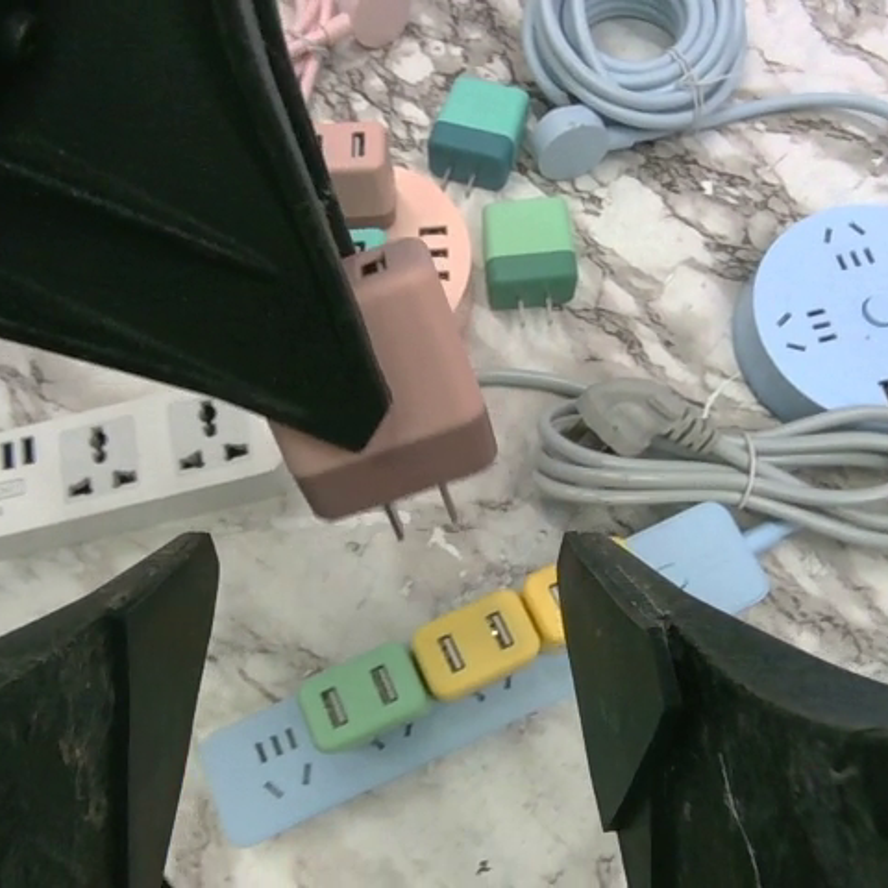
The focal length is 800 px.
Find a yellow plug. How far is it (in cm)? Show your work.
Pixel: (476, 642)
Opposite edges: (420, 671), (531, 620)
Size in the image = √((531 − 420)² + (671 − 620)²) = 122 px
True size ≈ 4.1 cm
Depth = focal length × true size ÷ size in the image = 800 × 4.1 ÷ 122 = 26.9 cm
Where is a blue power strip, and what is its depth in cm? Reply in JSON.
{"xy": [280, 781], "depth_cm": 30.1}
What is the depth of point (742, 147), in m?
0.408
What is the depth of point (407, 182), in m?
0.379
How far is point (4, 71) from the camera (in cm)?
11.1
